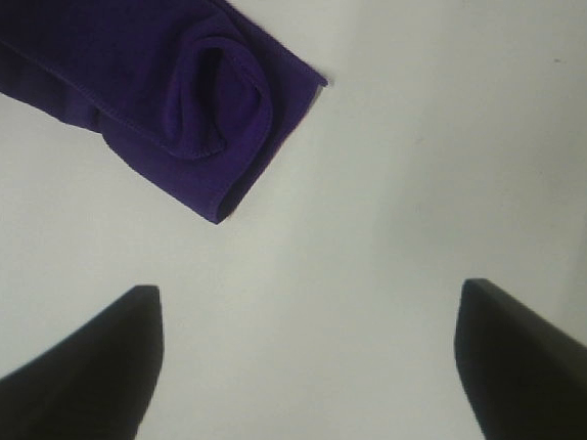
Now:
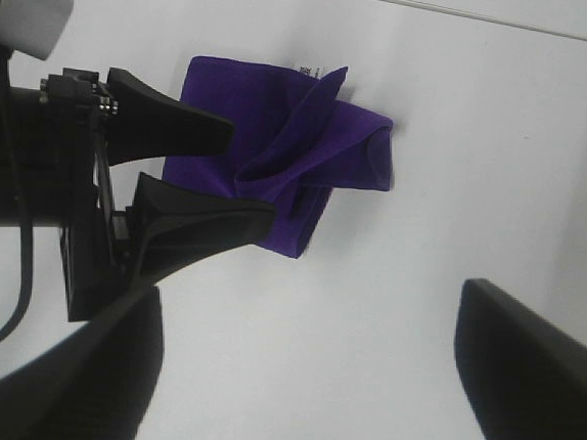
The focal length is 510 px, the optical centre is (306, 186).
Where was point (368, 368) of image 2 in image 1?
[350, 355]
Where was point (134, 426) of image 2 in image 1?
on the gripper
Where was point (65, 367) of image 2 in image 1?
on the gripper
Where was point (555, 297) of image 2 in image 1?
[586, 267]
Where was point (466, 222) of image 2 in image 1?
[475, 173]
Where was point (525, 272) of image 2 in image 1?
[549, 237]
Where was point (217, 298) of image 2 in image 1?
[161, 273]
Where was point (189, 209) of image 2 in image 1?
moved
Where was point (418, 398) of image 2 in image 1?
[411, 389]
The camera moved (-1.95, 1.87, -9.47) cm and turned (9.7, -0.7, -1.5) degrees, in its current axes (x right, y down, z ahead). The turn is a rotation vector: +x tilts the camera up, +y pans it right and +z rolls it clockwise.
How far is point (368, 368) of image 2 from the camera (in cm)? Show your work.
Match in image 1: (350, 355)
Lens distortion: small
Without the rotation = (350, 355) rotated by (-9.7, 0.7, 1.5) degrees = (354, 459)
Shift in y = 459 - 368 = 91 px
Pixels from centre = 459 - 186 = 273 px
Depth = (focal length × move down - pixels from centre × move ahead) / shift = (510 × 1.87 - 273 × (-9.47)) / 91 = (953.7 - (-2585.31)) / 91 = 3539.01 / 91 = 38.9 cm
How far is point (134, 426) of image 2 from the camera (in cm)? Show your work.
Match in image 1: it moves with the camera, so can't triangulate
Estimated depth ≈ 10.4 cm
